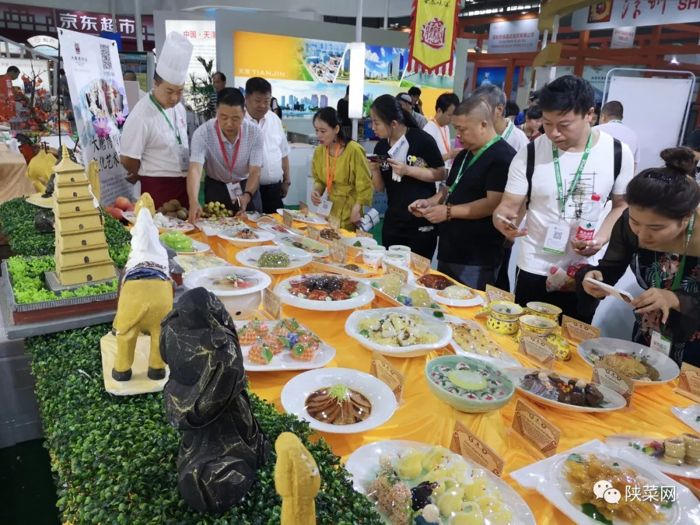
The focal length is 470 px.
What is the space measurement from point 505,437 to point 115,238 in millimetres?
1991

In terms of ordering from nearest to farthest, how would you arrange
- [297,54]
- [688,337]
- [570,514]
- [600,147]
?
[570,514] < [688,337] < [600,147] < [297,54]

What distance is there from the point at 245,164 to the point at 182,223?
70 centimetres

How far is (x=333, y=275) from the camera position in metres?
2.28

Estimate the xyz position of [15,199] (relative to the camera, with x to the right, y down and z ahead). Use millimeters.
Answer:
(-2199, -412, 3111)

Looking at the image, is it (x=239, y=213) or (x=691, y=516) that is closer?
(x=691, y=516)

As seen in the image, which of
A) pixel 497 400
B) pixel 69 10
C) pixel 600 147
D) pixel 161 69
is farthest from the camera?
pixel 69 10

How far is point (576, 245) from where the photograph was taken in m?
2.10

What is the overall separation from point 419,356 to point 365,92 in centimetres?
919

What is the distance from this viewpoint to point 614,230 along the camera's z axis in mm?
1906

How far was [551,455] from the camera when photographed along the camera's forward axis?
4.09ft

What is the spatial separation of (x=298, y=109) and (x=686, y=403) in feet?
29.1

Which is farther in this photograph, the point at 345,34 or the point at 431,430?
the point at 345,34

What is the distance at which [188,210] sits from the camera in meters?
3.45

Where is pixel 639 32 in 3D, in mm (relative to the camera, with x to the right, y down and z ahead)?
(7633, -6060, 12469)

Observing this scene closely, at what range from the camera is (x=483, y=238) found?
2.72 m

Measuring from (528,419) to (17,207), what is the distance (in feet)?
10.4

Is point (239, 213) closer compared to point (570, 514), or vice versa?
point (570, 514)

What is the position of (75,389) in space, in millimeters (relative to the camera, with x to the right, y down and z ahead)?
(-748, 347, 1289)

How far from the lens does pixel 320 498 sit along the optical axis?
0.95m

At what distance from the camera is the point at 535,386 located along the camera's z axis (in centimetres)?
151

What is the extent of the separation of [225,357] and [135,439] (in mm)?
434

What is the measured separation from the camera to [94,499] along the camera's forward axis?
0.96 metres
